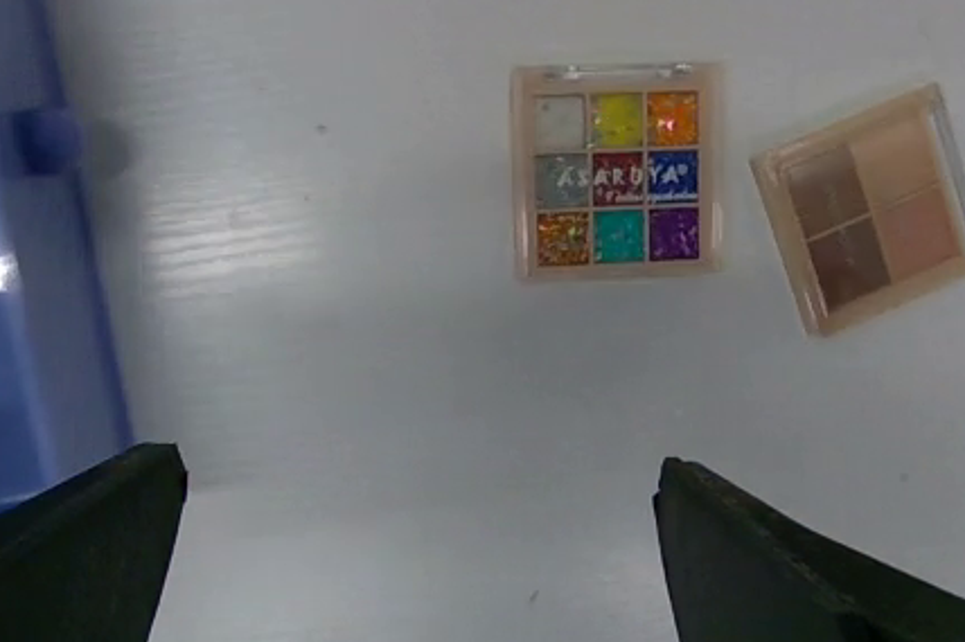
> Of the two sideways gaps around the brown palette at (866, 197), is the gap to the left border the larger one?
Yes.
> Which way should the brown palette at (866, 197) slide to get closer to the centre of the photo, right or left?
Left.
